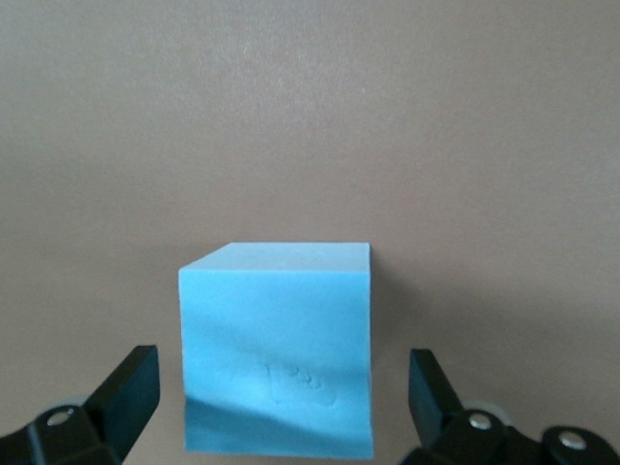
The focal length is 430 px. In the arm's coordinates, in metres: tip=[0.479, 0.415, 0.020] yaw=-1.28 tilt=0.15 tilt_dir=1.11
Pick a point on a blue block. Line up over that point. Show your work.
Blue block: at (275, 313)
Where the gripper would land: (288, 357)
Gap right in the picture: about 0.003 m
Gap up in the picture: about 0.028 m
Picture right, in the arm's axes = (cos(yaw), sin(yaw)) = (cos(-1.28), sin(-1.28)) = (0.287, -0.958)
Picture up, in the arm's axes = (-sin(yaw), cos(yaw)) = (0.958, 0.287)
Move = gap right * picture right + gap up * picture up = 0.003 * (0.287, -0.958) + 0.028 * (0.958, 0.287) = (0.028, 0.005) m
Goal = tip + move = (0.479, 0.415) + (0.028, 0.005) = (0.507, 0.420) m
Length of the move = sqrt(0.028^2 + 0.005^2) = 0.028 m
Lined up already (within 0.02 m)? 0.028 >= 0.02, so no
